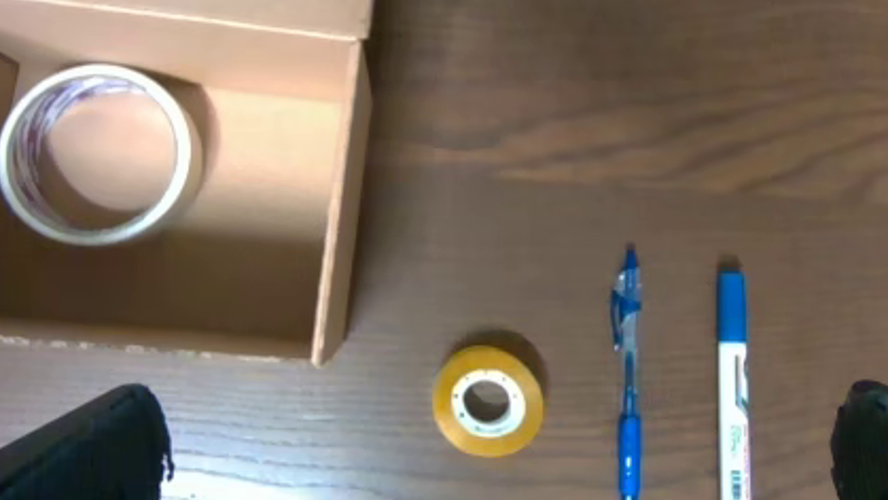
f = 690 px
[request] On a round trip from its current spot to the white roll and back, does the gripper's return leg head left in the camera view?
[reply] No.
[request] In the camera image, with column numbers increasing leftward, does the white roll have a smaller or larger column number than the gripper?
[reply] Larger.
